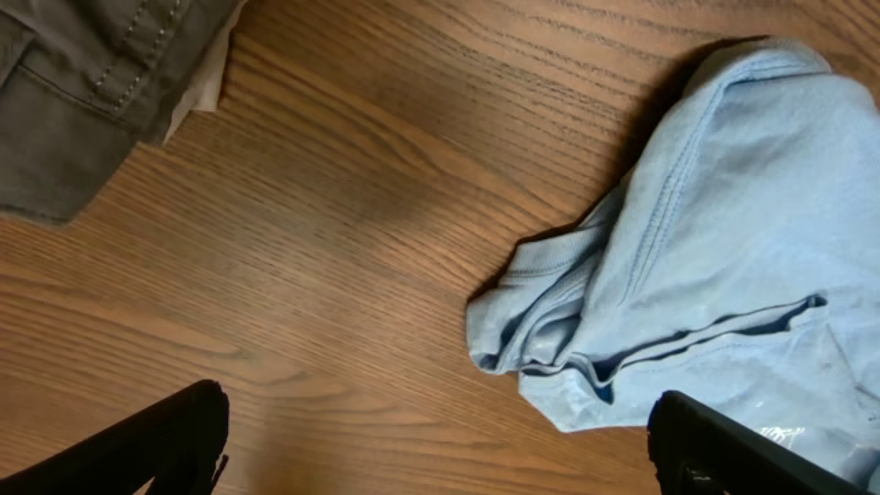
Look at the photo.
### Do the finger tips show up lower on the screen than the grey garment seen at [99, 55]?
Yes.

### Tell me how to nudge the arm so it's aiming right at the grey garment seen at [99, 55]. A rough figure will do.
91 mm to the left; 67 mm up.

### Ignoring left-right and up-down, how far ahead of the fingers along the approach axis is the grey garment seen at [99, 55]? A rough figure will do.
58 mm.

